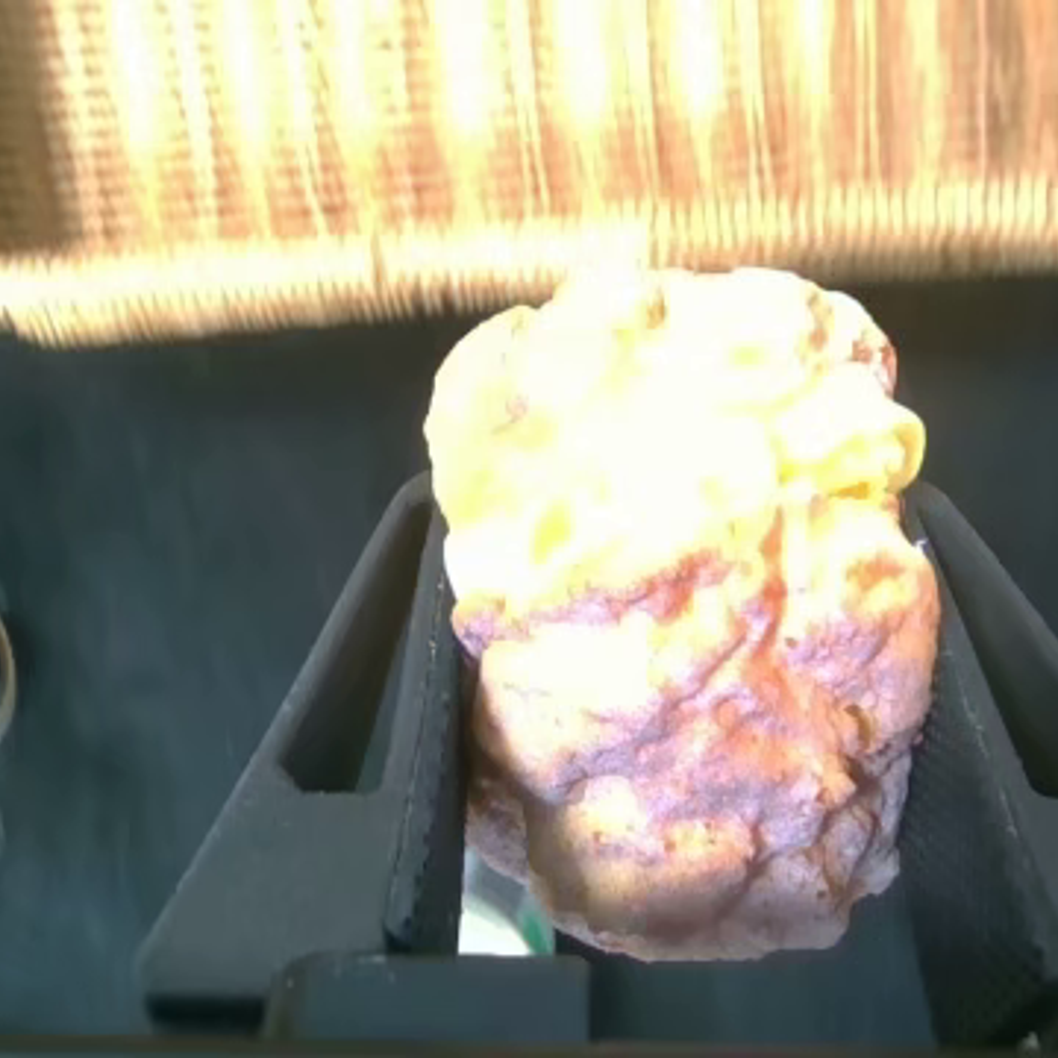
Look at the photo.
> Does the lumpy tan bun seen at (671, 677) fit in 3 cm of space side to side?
no
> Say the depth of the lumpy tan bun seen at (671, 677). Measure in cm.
8.5 cm
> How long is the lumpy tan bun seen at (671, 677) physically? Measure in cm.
7.2 cm
